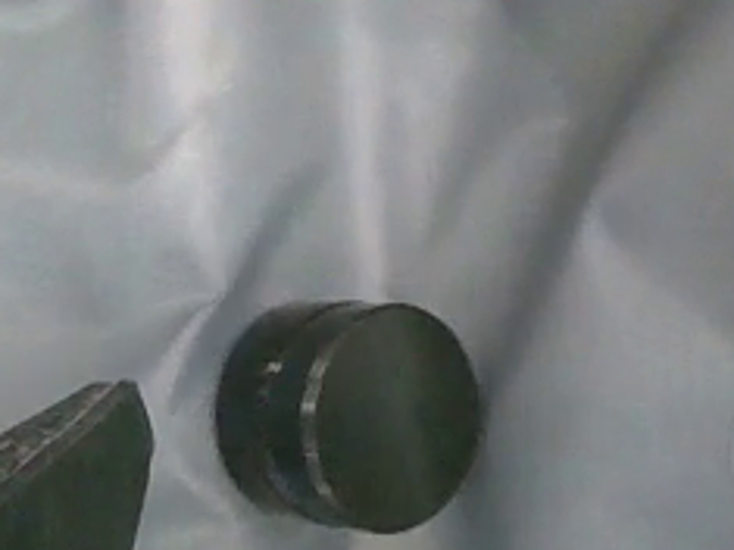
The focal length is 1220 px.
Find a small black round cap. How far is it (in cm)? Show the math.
Pixel: (348, 407)
Edge pixels: (217, 418), (482, 418)
Span in pixels = 482 - 217 = 265 px
True span ≈ 5.4 cm
Distance = focal length · true span / span in pixels = 1220 · 5.4 / 265 = 24.9 cm
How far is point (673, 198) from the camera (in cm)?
22.6
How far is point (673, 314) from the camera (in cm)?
22.9
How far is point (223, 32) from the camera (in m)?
0.252
